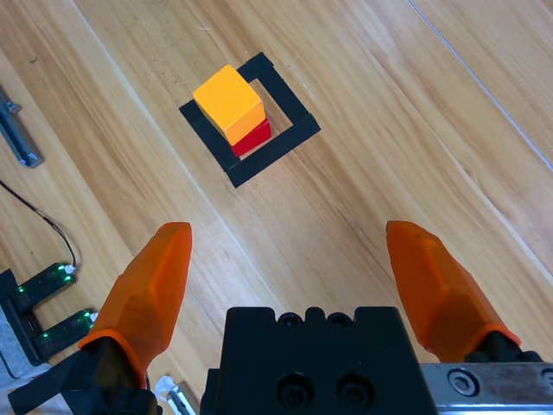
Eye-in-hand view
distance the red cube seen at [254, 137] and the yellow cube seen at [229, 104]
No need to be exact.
6 centimeters
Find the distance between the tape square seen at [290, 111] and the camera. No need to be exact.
34 centimeters
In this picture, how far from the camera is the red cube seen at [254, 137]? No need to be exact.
31 centimeters
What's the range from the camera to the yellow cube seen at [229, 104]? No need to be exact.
26 centimeters
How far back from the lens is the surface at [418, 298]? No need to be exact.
12 centimeters
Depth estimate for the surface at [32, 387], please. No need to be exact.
31 centimeters
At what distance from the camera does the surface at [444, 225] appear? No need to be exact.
32 centimeters
